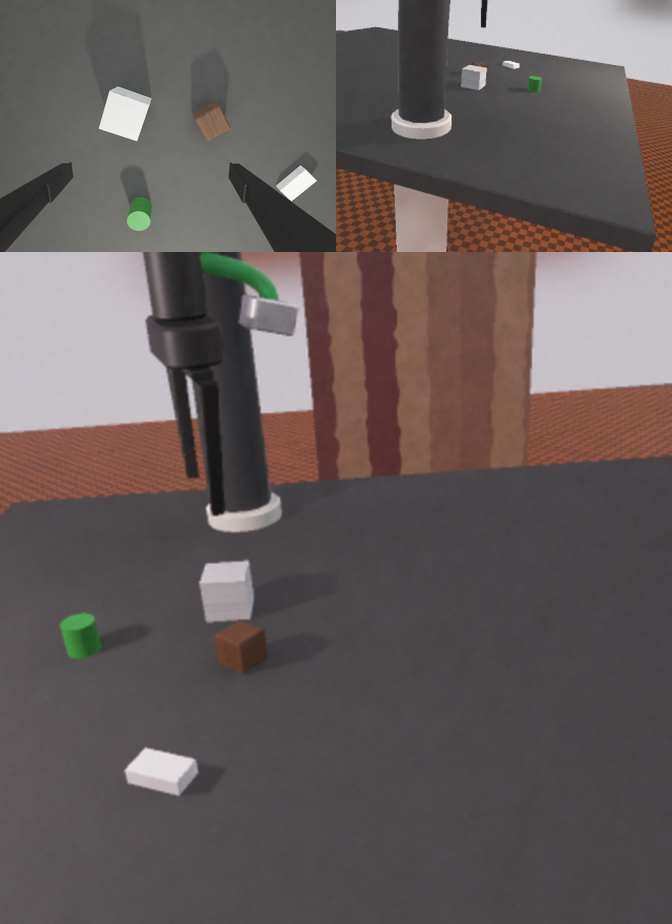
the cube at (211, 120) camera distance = 9.2 inches
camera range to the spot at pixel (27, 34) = 9.2 inches
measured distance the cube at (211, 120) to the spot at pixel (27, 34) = 8.7 inches
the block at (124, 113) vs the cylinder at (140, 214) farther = The cylinder
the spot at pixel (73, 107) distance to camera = 10.1 inches
